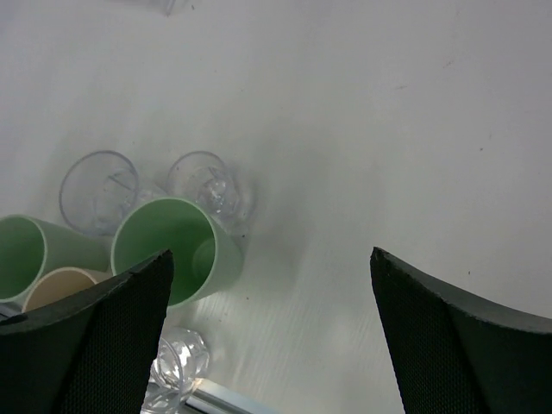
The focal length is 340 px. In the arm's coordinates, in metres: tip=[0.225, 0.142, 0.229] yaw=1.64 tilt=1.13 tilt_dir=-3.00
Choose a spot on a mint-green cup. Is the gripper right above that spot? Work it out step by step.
Mint-green cup: at (169, 223)
Where the gripper would land: (306, 280)
Offset right in the image ≈ -0.117 m
Offset up in the image ≈ 0.048 m
Image right, in the arm's axes = (cos(yaw), sin(yaw)) = (cos(1.64), sin(1.64)) = (-0.069, 0.998)
Image up, in the arm's axes = (-sin(yaw), cos(yaw)) = (-0.998, -0.069)
Move = offset right × image right + offset up × image up = -0.117 × (-0.069, 0.998) + 0.048 × (-0.998, -0.069) = (-0.040, -0.120) m
New position = tip + move = (0.225, 0.142) + (-0.040, -0.120) = (0.185, 0.022) m
Distance to move = √((-0.040)² + (-0.120)²) = 0.126 m
Lined up (within 0.02 m)? 0.126 ≥ 0.02, so no
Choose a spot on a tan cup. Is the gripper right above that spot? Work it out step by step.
Tan cup: at (62, 282)
Where the gripper would land: (306, 280)
Offset right in the image ≈ -0.214 m
Offset up in the image ≈ -0.003 m
Image right, in the arm's axes = (cos(yaw), sin(yaw)) = (cos(1.64), sin(1.64)) = (-0.069, 0.998)
Image up, in the arm's axes = (-sin(yaw), cos(yaw)) = (-0.998, -0.069)
Move = offset right × image right + offset up × image up = -0.214 × (-0.069, 0.998) + (-0.003) × (-0.998, -0.069) = (0.018, -0.213) m
New position = tip + move = (0.225, 0.142) + (0.018, -0.213) = (0.243, -0.071) m
Distance to move = √(0.018² + (-0.213)²) = 0.214 m
Lined up (within 0.02 m)? 0.214 ≥ 0.02, so no
